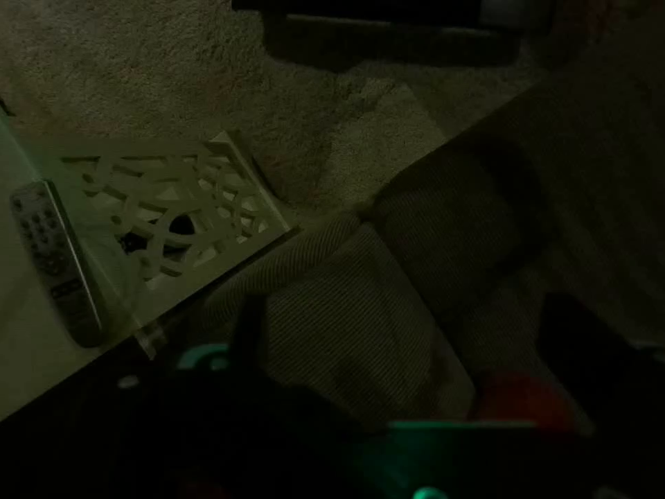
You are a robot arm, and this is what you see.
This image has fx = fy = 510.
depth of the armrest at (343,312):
61 cm
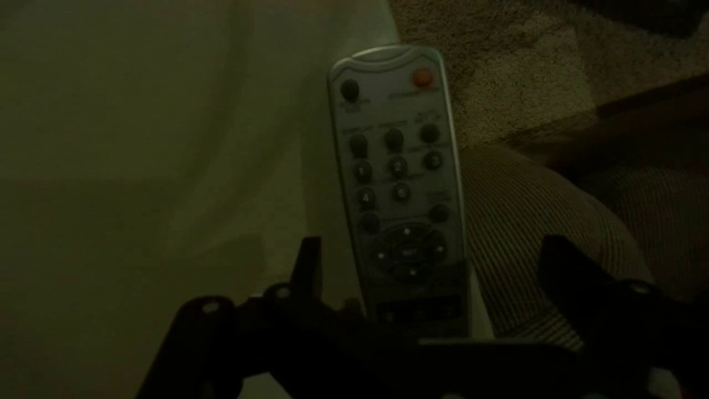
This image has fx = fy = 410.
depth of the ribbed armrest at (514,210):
41 cm
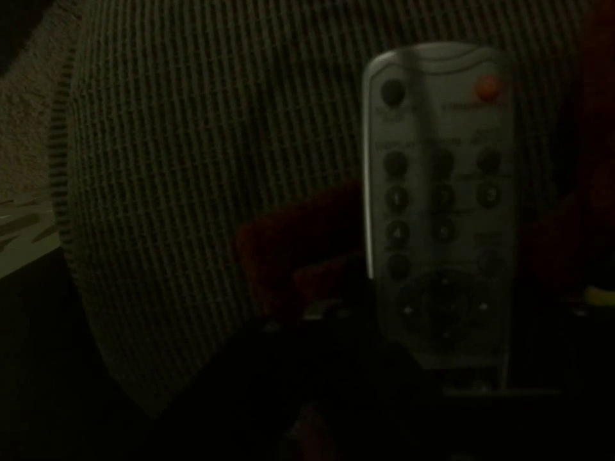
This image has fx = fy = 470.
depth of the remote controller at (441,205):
14 cm
